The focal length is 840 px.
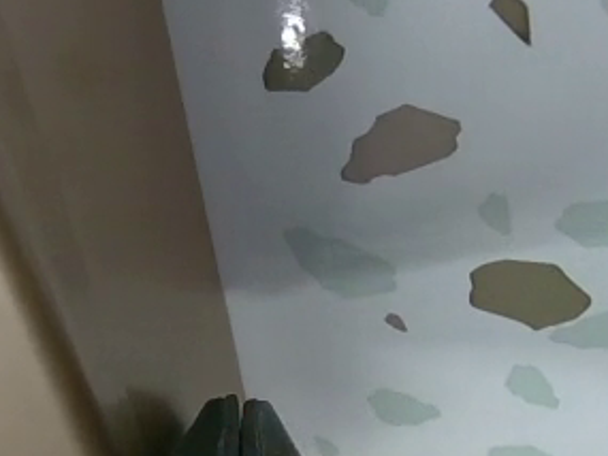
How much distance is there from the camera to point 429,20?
0.13 meters

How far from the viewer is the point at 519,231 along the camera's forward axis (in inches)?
5.72

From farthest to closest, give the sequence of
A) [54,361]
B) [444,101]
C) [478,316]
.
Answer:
[478,316]
[444,101]
[54,361]

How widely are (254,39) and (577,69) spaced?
0.156ft

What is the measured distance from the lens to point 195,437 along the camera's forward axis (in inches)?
4.69

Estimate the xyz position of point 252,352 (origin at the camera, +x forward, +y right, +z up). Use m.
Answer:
(0.175, -0.011, -0.026)

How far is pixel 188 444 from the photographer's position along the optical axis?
115 millimetres

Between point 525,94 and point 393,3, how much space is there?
2.4 cm

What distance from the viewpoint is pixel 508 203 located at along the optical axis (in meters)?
0.14

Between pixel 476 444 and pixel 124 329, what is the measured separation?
0.09 m

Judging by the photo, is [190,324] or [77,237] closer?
[77,237]

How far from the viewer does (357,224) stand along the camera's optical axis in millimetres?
150

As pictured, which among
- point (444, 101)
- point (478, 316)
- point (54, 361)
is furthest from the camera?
point (478, 316)

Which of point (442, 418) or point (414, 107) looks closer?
point (414, 107)

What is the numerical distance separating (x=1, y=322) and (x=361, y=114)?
0.212 ft

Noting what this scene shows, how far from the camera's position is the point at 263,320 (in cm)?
16.9

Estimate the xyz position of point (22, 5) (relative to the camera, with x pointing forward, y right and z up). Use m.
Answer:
(0.109, -0.036, 0.029)

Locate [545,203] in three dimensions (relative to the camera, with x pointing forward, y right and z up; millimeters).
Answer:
(141, 39, 4)

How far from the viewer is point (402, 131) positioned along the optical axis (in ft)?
0.45

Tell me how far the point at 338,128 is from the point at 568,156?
36 mm

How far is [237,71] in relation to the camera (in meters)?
0.14

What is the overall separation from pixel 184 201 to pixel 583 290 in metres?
0.07
